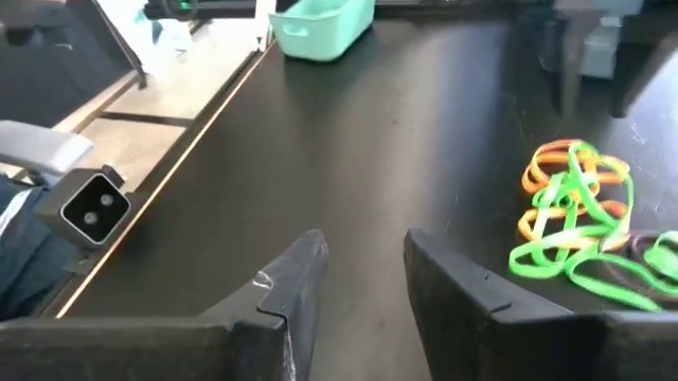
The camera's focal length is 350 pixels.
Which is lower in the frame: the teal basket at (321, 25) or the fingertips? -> the fingertips
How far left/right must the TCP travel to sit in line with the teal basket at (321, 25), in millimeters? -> left 31
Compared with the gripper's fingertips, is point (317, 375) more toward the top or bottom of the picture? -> bottom
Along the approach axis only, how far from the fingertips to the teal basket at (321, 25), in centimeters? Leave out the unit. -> 34.2
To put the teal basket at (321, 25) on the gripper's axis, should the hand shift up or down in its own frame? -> up
